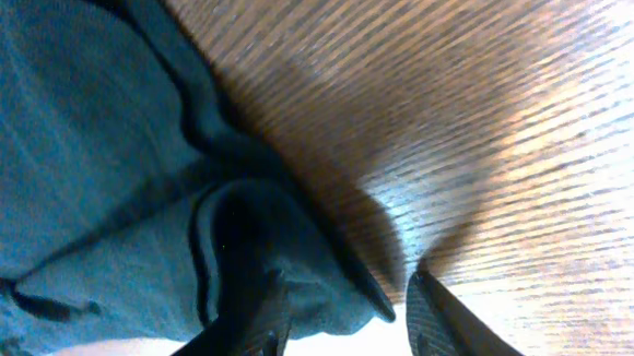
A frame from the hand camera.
fingers to the navy garment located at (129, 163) forward along the gripper's axis (centimetres) = 3
left-right and up-down from the gripper's centerline to the navy garment (centimetres; count right and up as positive) = [-7, +2]
